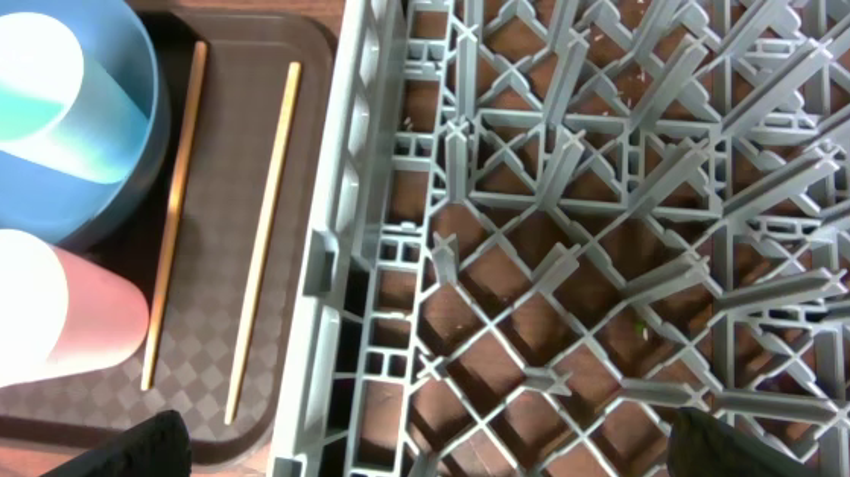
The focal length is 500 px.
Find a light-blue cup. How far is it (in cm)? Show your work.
Position in the image: (35, 104)
Endpoints: (26, 160), (71, 31)
Span in the image = sqrt((71 - 26)^2 + (160 - 31)^2) = 137 px
True span: about 7.4 cm
Distance from the camera = focal length * true span / span in the image = 500 * 7.4 / 137 = 27.0 cm
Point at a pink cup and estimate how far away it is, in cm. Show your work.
Position in the image: (43, 318)
Endpoints: (42, 242), (42, 379)
Span in the image = 379 - 242 = 137 px
True span: about 6.6 cm
Distance from the camera = focal length * true span / span in the image = 500 * 6.6 / 137 = 24.1 cm
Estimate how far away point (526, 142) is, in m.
0.307
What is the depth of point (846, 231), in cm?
27.3
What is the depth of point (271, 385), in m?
0.296
